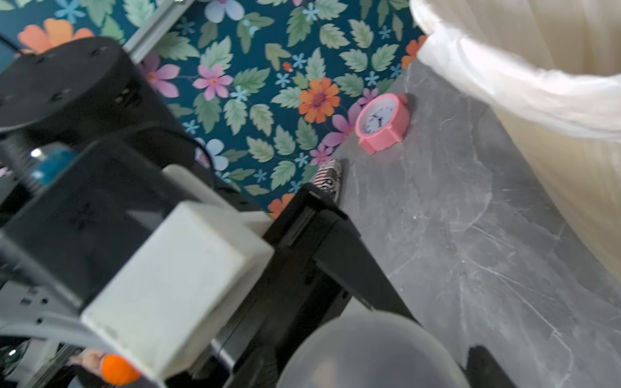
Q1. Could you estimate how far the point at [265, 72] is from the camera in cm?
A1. approx. 71 centimetres

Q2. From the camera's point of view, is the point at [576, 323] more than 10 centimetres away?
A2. yes

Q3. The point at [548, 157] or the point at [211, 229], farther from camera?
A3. the point at [548, 157]

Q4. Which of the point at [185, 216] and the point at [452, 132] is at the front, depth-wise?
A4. the point at [185, 216]

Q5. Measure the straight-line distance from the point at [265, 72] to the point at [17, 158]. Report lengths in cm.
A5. approx. 60 centimetres

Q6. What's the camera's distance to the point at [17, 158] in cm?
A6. approx. 15 centimetres

